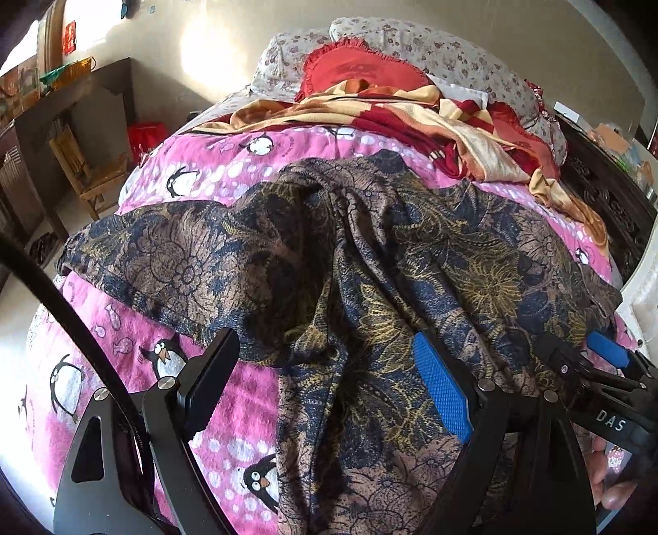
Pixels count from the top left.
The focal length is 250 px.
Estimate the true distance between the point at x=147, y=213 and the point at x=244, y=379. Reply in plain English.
Straight-line distance, the point at x=147, y=213 to the point at x=244, y=379: 19.1 cm.

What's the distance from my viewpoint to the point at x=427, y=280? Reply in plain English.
The z-distance from the camera to the point at x=427, y=280 is 22.4 cm.

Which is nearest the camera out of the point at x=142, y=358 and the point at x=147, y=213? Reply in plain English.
In this photo, of the point at x=142, y=358 and the point at x=147, y=213, the one closer to the camera is the point at x=142, y=358.

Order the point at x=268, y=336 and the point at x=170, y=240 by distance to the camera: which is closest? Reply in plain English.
The nearer to the camera, of the point at x=268, y=336 and the point at x=170, y=240, is the point at x=268, y=336.

